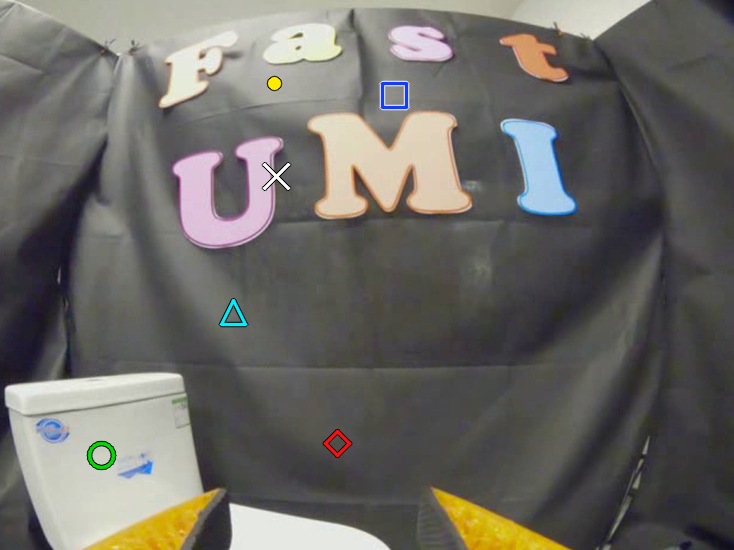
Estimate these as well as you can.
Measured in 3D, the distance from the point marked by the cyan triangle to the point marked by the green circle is forty-eight centimetres.
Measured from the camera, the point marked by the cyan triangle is eighty-six centimetres away.
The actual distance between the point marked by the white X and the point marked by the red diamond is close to seventy-two centimetres.
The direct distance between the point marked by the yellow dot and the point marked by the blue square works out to thirty-two centimetres.
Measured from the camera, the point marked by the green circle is forty-four centimetres away.
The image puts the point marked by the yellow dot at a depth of ninety-two centimetres.
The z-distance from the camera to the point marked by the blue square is ninety centimetres.
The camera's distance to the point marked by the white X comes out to eighty-eight centimetres.
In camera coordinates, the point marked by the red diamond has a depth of seventy-eight centimetres.
